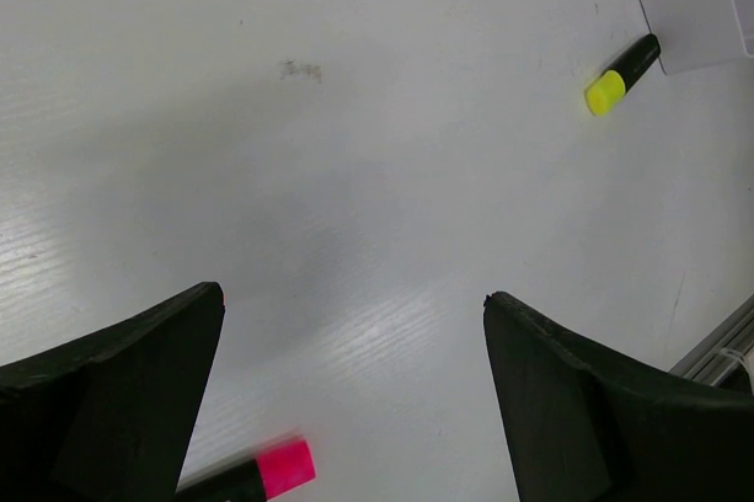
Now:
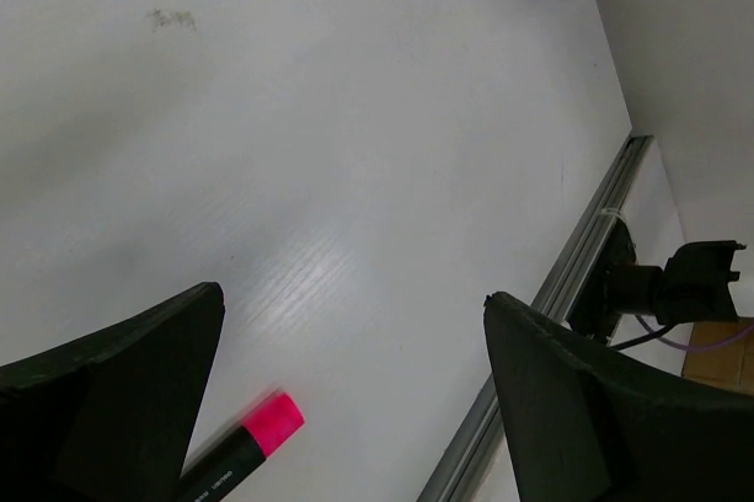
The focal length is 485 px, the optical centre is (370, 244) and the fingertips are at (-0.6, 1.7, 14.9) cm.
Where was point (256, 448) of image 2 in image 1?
[260, 486]
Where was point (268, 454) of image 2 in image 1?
[271, 497]
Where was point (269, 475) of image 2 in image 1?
out of view
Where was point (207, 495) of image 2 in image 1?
out of view
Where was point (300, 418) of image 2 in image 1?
[312, 472]
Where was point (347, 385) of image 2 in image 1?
[371, 454]
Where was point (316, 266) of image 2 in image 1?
[374, 326]
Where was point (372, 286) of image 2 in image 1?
[426, 360]
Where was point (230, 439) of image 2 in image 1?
[239, 469]
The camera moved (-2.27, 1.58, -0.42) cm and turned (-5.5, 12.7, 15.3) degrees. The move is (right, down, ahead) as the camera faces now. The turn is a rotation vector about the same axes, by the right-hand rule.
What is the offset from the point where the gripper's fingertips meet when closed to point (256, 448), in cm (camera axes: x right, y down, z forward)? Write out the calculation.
In image 1: (260, 486)
Lens distortion: small
Corrected for the turn = (260, 486) rotated by (5.5, -12.7, -15.3) degrees = (214, 478)
Disparity in x = 214 - 256 = -42 px
Pixels from centre = 214 - 370 = -156 px
Depth = (focal length × move right - pixels from centre × move ahead) / disparity = (485 × (-2.27) - (-156) × (-0.42)) / (-42) = (-1100.95 - 65.52) / (-42) = -1166.47 / (-42) = 27.8 cm
Right of the camera = (x - centre x) × depth / focal length = (256 - 370) × 27.8 / 485 = -6.5 cm
Down from the camera = (y - centre y) × depth / focal length = (448 - 244) × 27.8 / 485 = 11.7 cm
From the fingertips = (right, down, depth) - fingertips = (-6.5, 11.7, 27.8) - (-0.6, 1.7, 14.9) = (-5.9, 10.0, 12.9) cm
Would the fingertips close on that exact spot? no
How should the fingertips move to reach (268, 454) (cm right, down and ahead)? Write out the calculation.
In image 1: (271, 497)
Lens distortion: small
Corrected for the turn = (271, 497) rotated by (5.5, -12.7, -15.3) degrees = (228, 484)
Disparity in x = 228 - 268 = -40 px
Pixels from centre = 228 - 370 = -142 px
Depth = (focal length × move right - pixels from centre × move ahead) / disparity = (485 × (-2.27) - (-142) × (-0.42)) / (-40) = (-1100.95 - 59.64) / (-40) = -1160.59 / (-40) = 29.0 cm
Right of the camera = (x - centre x) × depth / focal length = (268 - 370) × 29.0 / 485 = -6.1 cm
Down from the camera = (y - centre y) × depth / focal length = (454 - 244) × 29.0 / 485 = 12.6 cm
From the fingertips = (right, down, depth) - fingertips = (-6.1, 12.6, 29.0) - (-0.6, 1.7, 14.9) = (-5.5, 10.9, 14.1) cm
Would the fingertips close on that exact spot? no
